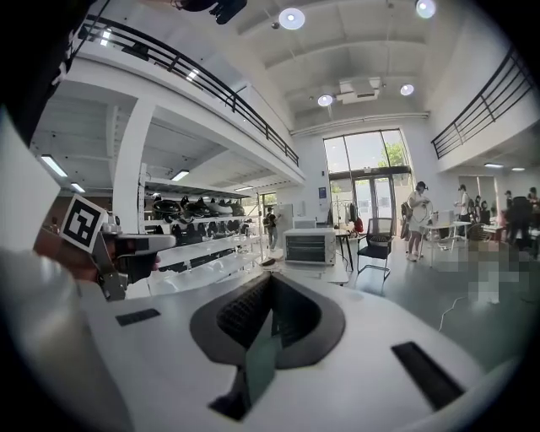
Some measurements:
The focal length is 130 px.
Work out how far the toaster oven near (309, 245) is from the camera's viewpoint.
101 centimetres or so.
